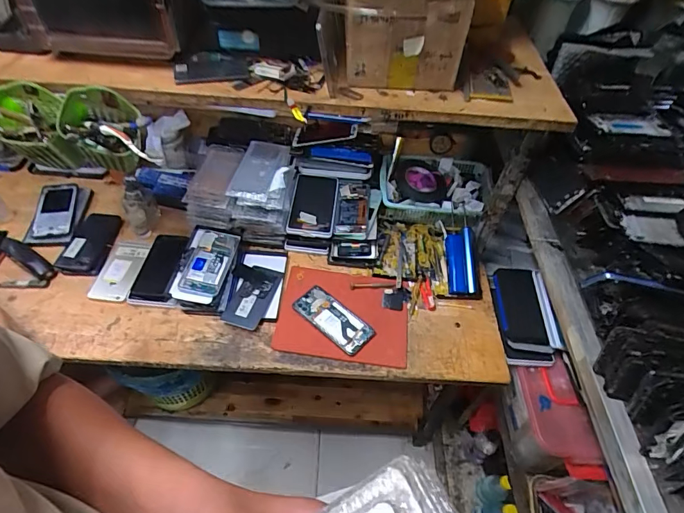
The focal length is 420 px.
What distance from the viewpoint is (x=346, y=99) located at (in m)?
0.618

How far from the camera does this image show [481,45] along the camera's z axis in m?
0.642

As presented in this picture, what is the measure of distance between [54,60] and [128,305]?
427 millimetres

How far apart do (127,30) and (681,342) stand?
2.845 ft

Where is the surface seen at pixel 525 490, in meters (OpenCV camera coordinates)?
(0.347, 0.442, 0.801)

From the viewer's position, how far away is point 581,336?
580 millimetres

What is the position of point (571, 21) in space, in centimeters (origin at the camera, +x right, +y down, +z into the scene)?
(41.0, -42.1, 75.9)

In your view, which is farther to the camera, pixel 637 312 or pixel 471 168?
pixel 471 168

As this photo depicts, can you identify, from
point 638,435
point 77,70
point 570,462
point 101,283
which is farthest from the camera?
point 101,283

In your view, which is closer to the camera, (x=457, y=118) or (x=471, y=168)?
(x=457, y=118)

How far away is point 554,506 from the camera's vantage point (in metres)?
0.752

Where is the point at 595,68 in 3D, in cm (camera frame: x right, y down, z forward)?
(40.3, -29.9, 67.3)

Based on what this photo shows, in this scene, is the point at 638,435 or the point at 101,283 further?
the point at 101,283

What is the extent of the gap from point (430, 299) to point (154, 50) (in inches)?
25.40

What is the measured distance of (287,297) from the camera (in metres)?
0.861

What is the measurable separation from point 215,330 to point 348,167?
476 mm

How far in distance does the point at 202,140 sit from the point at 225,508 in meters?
0.894

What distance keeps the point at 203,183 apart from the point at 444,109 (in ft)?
1.603

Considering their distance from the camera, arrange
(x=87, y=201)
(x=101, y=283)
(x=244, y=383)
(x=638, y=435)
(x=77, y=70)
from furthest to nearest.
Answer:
1. (x=244, y=383)
2. (x=87, y=201)
3. (x=101, y=283)
4. (x=77, y=70)
5. (x=638, y=435)

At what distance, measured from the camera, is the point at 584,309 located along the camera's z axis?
23.43 inches

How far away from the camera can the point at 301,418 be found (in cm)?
126.3

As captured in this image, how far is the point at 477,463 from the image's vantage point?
1184 mm

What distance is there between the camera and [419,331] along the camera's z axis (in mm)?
830
